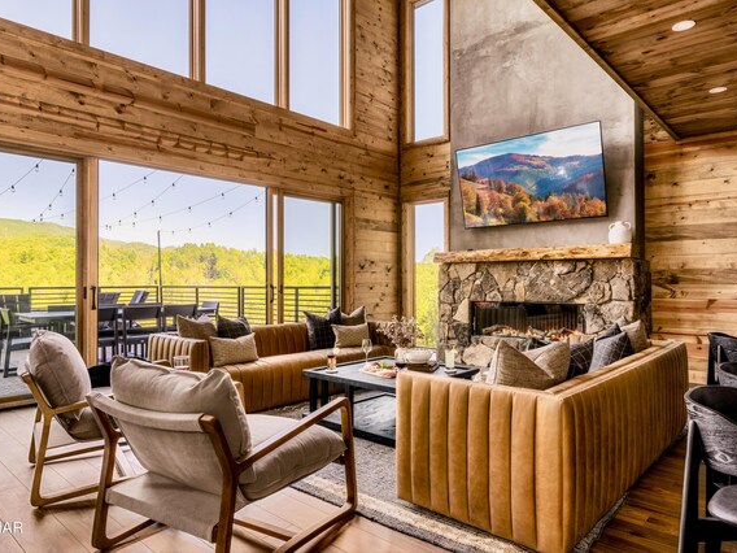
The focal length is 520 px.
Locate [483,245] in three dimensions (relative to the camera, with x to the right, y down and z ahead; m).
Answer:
(1.44, -0.38, 6.47)

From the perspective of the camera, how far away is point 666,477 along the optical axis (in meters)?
2.89

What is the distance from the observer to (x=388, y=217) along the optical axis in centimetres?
784

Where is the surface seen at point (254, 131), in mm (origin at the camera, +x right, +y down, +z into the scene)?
(-1337, -1707, 6140)

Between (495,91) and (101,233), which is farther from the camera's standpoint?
(495,91)

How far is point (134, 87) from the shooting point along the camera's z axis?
5.13 metres

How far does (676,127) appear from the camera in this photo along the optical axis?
4827 millimetres

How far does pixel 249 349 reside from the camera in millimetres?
4592

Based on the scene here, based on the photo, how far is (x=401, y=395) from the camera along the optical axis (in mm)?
2498

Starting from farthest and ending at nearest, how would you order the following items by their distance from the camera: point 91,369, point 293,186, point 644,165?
1. point 293,186
2. point 644,165
3. point 91,369

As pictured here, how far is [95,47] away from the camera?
16.1 ft

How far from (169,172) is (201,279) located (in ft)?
4.04

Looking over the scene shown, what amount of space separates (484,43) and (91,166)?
4728mm

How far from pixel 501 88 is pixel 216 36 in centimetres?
340

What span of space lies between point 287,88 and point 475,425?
5488 millimetres

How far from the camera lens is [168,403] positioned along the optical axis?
5.99ft

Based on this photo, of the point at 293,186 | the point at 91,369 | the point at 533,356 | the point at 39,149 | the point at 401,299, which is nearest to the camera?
the point at 533,356

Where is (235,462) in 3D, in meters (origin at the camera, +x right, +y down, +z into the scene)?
(-0.45, 0.63, 1.78)

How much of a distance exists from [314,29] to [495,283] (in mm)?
4208

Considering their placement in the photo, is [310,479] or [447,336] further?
[447,336]

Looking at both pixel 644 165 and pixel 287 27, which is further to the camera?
pixel 287 27

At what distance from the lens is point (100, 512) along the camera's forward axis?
2101mm

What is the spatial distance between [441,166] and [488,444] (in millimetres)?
5720
